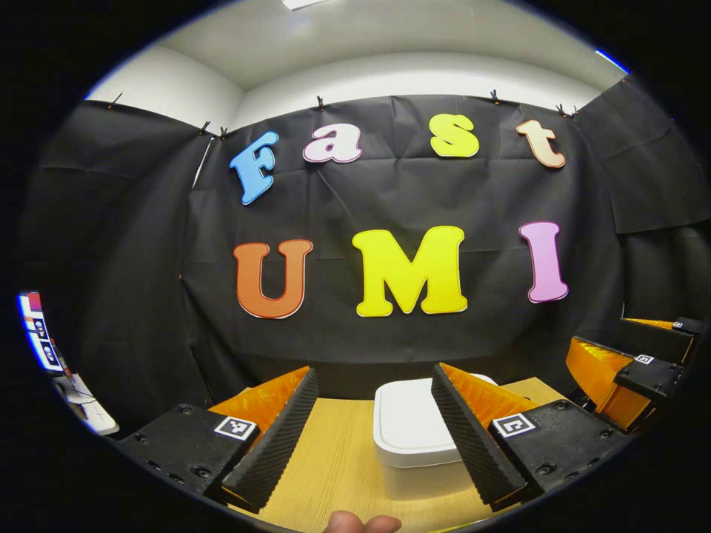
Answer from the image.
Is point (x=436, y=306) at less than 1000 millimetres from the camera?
Yes.

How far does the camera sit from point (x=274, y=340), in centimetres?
About 71.5 centimetres.

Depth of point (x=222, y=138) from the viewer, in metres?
About 0.841 metres.

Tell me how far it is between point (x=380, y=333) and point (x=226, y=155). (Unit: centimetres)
About 103.3 centimetres.

